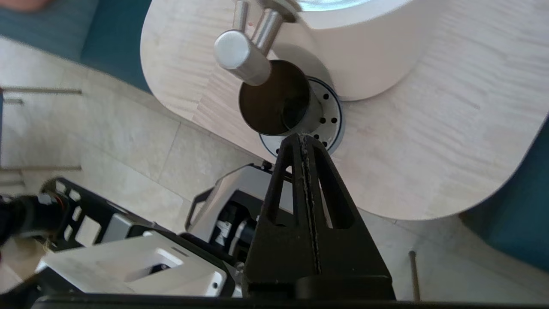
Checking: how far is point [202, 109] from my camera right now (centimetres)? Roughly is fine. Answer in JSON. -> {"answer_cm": 48}
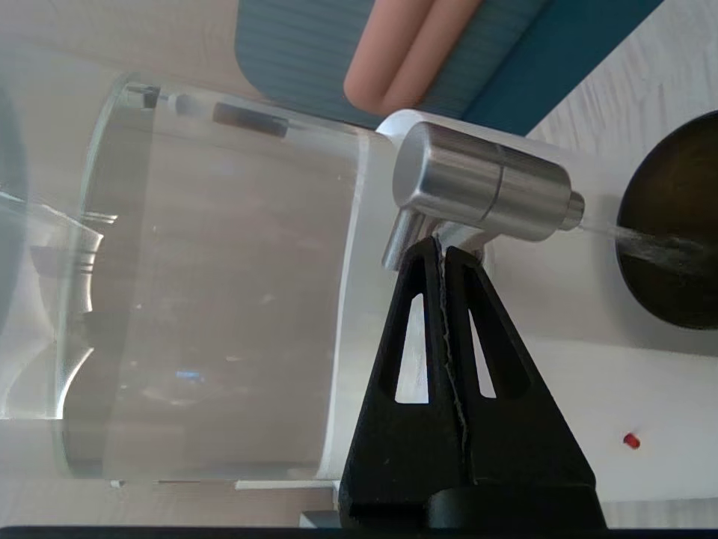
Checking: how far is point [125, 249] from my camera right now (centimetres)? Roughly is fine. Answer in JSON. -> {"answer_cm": 19}
